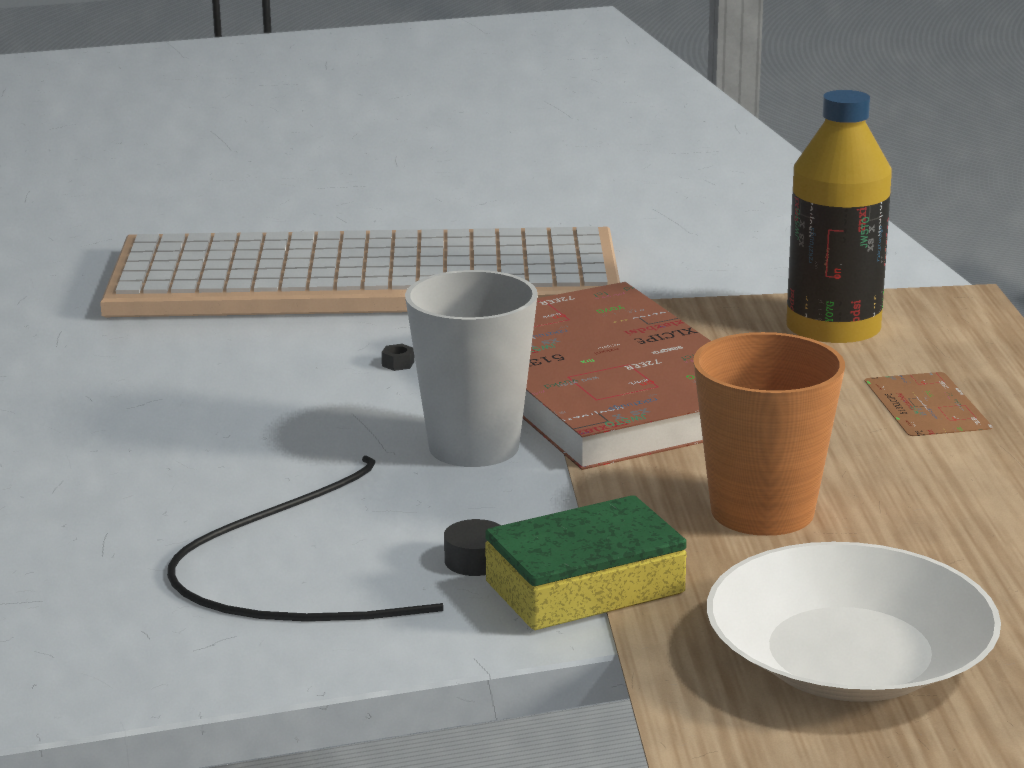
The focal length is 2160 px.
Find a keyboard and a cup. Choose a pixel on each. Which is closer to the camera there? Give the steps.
Keyboard: at (339, 268), depth ≈ 151.9 cm
Cup: at (766, 427), depth ≈ 115.2 cm
Compare the depths: 115.2 < 151.9
Closer to the camera: cup
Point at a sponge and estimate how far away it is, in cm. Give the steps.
Position in the image: (585, 561)
Edge pixels: (490, 584), (685, 539)
Size in pixels = √((685 − 490)² + (584 − 539)²) = 200 px
Physical size ≈ 10.5 cm
Distance = focal length × physical size / size in pixels = 2160 × 10.5 / 200 = 113.4 cm
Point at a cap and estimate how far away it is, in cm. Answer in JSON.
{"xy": [467, 546], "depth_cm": 115.1}
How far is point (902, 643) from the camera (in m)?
1.08
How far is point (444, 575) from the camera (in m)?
1.16
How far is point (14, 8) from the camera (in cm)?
547.1
